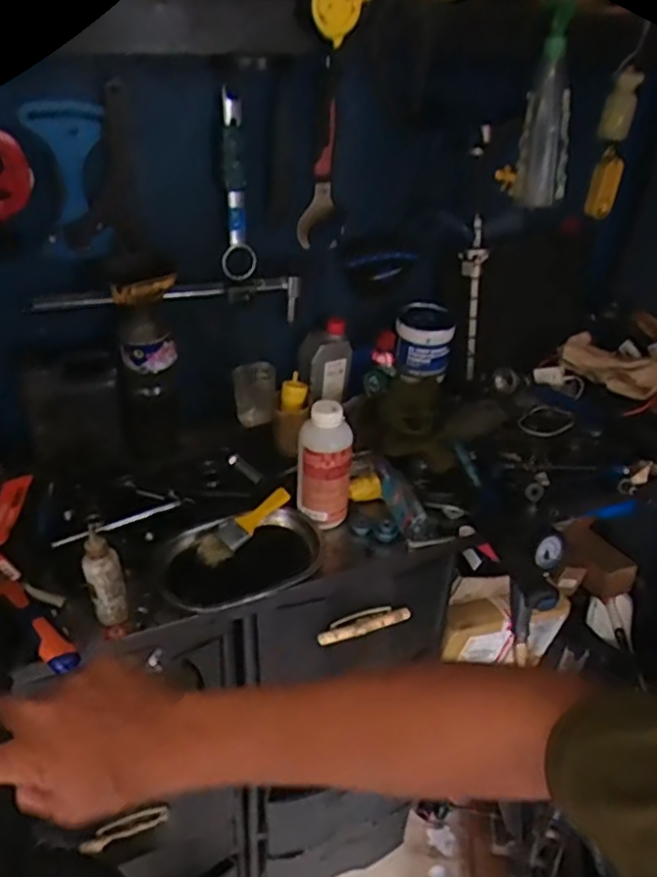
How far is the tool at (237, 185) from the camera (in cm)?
93.9
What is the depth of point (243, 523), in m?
0.901
